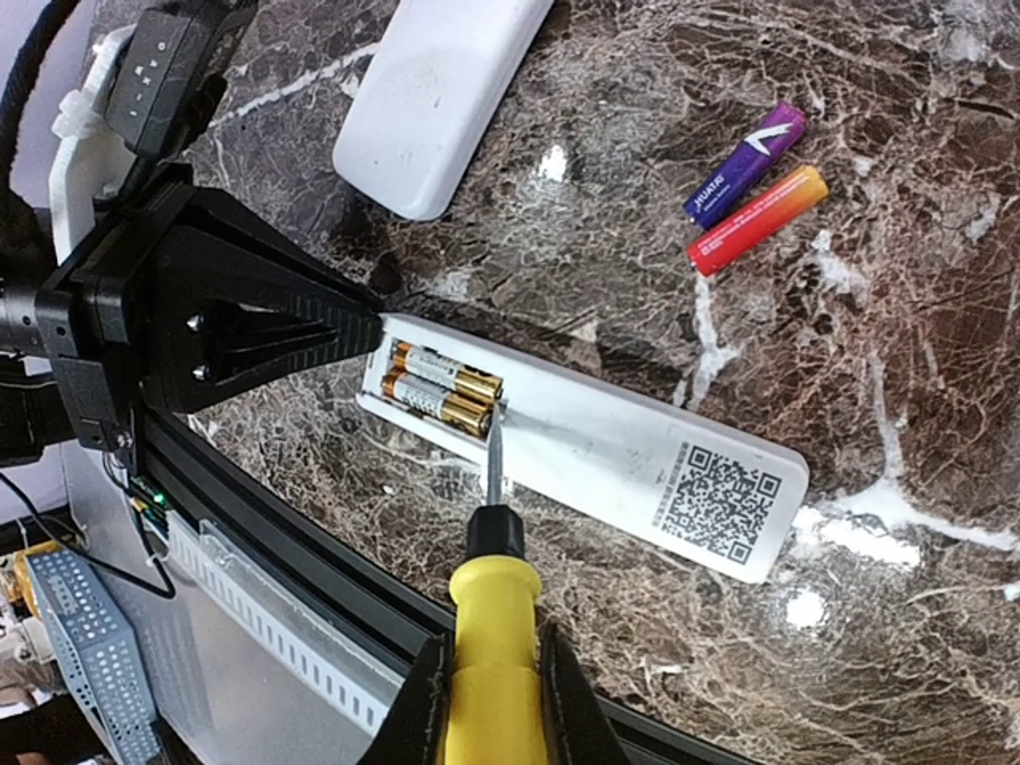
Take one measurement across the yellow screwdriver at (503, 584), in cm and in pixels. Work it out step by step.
True span ≈ 1.9 cm
Endpoints: (450, 584), (541, 584)
Apparent span = 541 - 450 = 91 px
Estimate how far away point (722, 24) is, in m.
0.126
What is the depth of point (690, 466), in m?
0.137
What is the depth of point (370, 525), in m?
0.234
